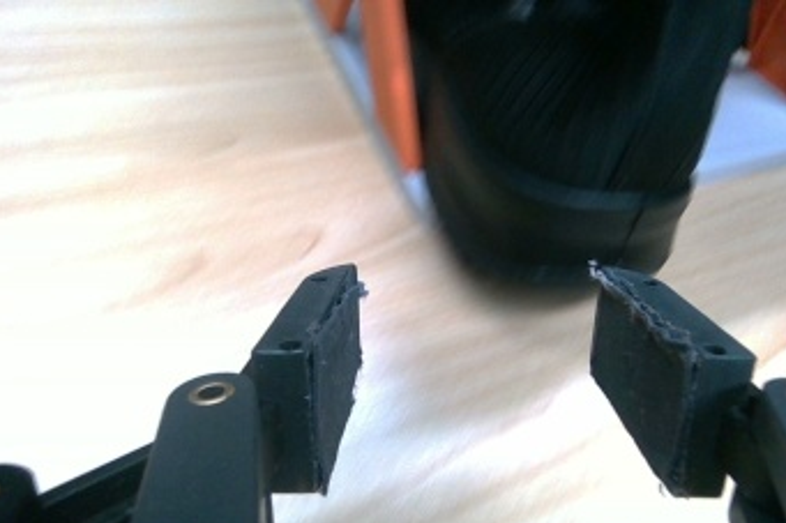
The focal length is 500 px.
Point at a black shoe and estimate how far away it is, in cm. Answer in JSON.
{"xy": [570, 86], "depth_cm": 14.4}
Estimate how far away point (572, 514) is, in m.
0.145
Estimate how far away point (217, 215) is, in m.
0.191
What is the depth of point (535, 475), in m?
0.150
